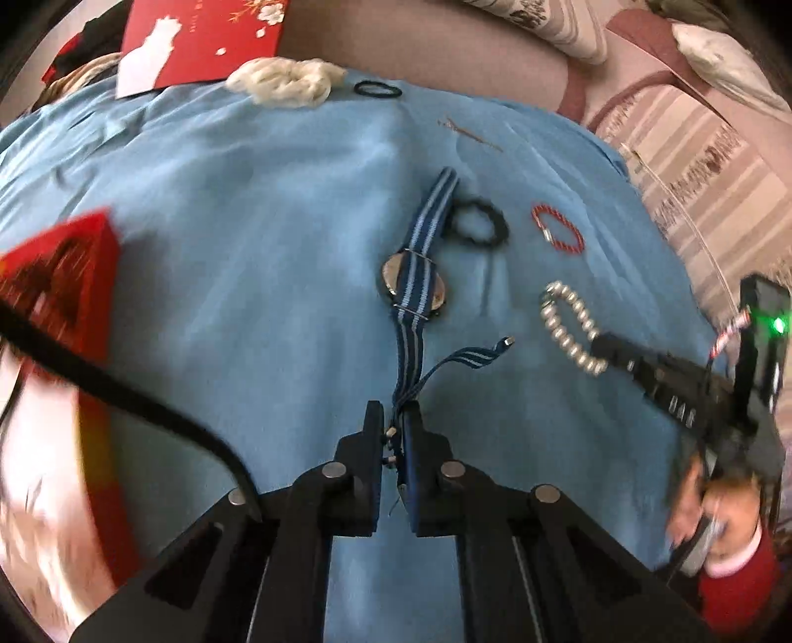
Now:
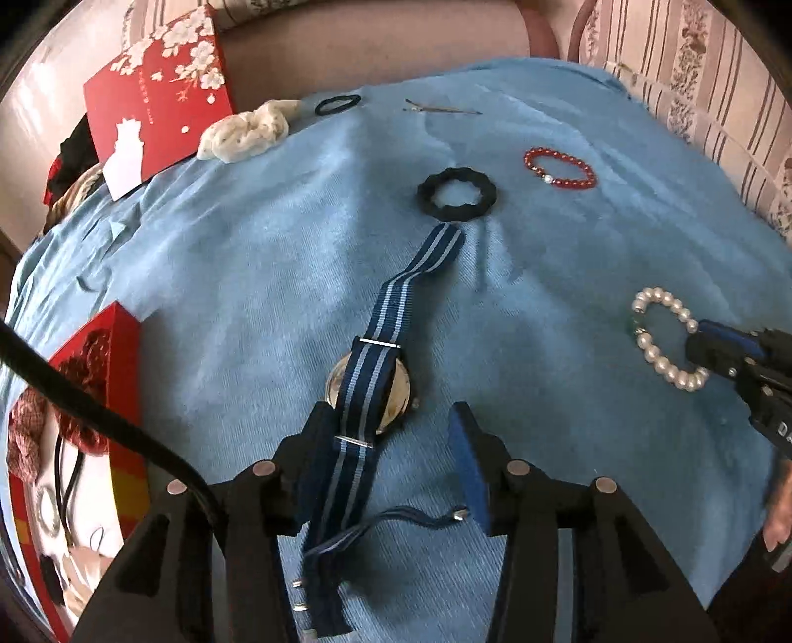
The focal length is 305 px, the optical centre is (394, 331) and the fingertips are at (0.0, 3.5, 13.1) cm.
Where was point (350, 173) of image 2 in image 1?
[387, 166]
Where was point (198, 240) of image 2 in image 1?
[211, 175]
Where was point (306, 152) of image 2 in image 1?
[342, 127]
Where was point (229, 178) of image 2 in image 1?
[254, 121]
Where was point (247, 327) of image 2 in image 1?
[256, 287]
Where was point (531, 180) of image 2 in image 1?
[532, 230]
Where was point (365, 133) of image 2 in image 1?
[404, 132]
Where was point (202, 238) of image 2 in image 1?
[216, 174]
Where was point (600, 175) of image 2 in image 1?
[588, 247]
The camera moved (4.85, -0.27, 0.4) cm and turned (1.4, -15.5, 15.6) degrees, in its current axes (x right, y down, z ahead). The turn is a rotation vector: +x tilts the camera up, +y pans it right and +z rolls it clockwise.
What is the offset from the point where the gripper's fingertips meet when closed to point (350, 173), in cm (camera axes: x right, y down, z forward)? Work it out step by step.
Same point in image 1: (387, 166)
Lens distortion: noticeable, but triangulation still works here
Without the rotation = (387, 166) rotated by (-1.4, 15.5, -15.6) degrees = (426, 170)
Parallax in x = 426 − 350 = 76 px
Pixels from centre = 426 − 394 = 32 px
Depth = (focal length × move right − pixels from centre × move ahead) ÷ parallax = (305 × 4.85 − 32 × 0.4) ÷ 76 = (1479.25 − 12.8) ÷ 76 = 1466.45 ÷ 76 = 19.3 cm
Right of the camera ≈ -3.1 cm
Down from the camera ≈ -11.1 cm
From the fingertips = (right, down, depth) − fingertips = (-3.1, -11.1, 19.3) − (0.0, 3.5, 13.1) = (-3.1, -14.6, 6.2) cm
Would closing now pinch that exact spot? no
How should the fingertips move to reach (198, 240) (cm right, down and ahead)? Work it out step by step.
Same point in image 1: (211, 175)
Lens distortion: noticeable, but triangulation still works here
Without the rotation = (211, 175) rotated by (-1.4, 15.5, -15.6) degrees = (282, 240)
Parallax in x = 282 − 198 = 84 px
Pixels from centre = 282 − 394 = -112 px
Depth = (focal length × move right − pixels from centre × move ahead) ÷ parallax = (305 × 4.85 − (-112) × 0.4) ÷ 84 = (1479.25 − (-44.8)) ÷ 84 = 1524.05 ÷ 84 = 18.1 cm
Right of the camera ≈ -14.2 cm
Down from the camera ≈ -6.6 cm
From the fingertips = (right, down, depth) − fingertips = (-14.2, -6.6, 18.1) − (0.0, 3.5, 13.1) = (-14.2, -10.1, 5.0) cm
Would closing now pinch that exact spot? no
